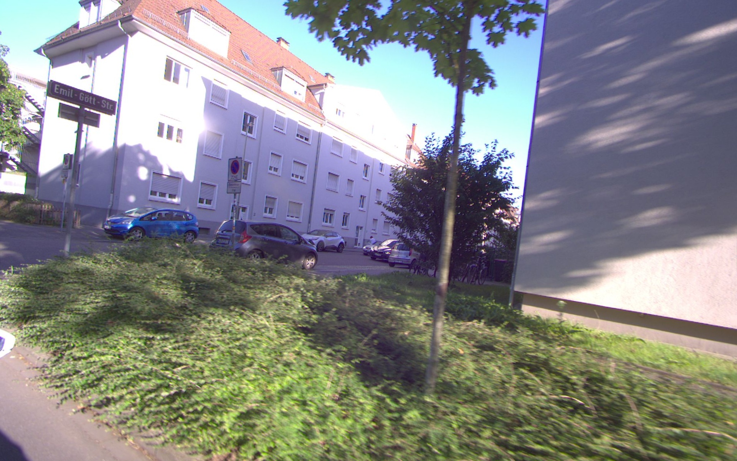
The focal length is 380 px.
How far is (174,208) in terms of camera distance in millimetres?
17594

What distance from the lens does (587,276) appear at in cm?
828

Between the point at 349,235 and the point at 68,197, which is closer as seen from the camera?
the point at 68,197

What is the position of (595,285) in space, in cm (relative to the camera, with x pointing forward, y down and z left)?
(818, 93, -488)

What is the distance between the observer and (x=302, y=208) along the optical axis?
102 feet

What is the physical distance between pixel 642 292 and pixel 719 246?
151cm

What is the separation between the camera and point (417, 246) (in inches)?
516

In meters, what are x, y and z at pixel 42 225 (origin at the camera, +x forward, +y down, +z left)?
(16.10, -0.63, 13.93)

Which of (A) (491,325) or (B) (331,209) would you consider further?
(B) (331,209)

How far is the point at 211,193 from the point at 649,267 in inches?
893

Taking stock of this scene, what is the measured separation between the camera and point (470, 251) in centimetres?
1237

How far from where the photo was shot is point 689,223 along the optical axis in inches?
293

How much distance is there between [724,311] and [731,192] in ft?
7.09

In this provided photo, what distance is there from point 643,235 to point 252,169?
23.6 m

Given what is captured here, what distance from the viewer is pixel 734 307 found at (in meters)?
7.04

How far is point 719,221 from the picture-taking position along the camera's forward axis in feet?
23.6

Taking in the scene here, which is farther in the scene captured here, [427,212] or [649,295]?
[427,212]

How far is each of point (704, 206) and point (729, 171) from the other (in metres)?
0.74

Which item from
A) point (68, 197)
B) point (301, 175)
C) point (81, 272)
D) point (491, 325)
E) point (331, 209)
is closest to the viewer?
point (81, 272)

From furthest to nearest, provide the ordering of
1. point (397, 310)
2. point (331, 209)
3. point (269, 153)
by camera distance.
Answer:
point (331, 209)
point (269, 153)
point (397, 310)

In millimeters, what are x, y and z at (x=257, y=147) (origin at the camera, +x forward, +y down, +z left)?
(26460, -6253, 7852)

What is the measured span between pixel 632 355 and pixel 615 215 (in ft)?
10.7

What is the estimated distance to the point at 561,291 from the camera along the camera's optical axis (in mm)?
8515
